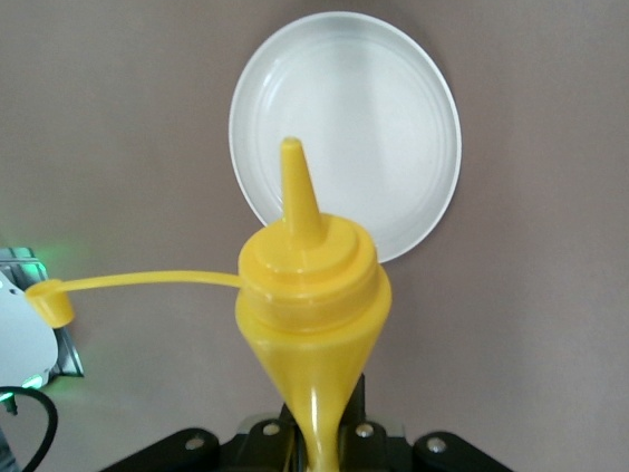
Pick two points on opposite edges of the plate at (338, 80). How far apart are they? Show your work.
True span ≈ 19.3 cm
Opposite edges: (234, 92), (459, 166)
Span in the image = sqrt((459 - 234)^2 + (166 - 92)^2) = 237 px
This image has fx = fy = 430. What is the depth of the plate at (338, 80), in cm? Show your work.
Depth = focal length * true span / span in the image = 430 * 19.3 / 237 = 35.0 cm
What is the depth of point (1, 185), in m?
0.526
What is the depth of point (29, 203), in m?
0.522
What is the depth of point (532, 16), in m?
0.288
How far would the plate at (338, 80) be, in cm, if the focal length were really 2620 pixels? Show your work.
Depth = focal length * true span / span in the image = 2620 * 19.3 / 237 = 213.4 cm
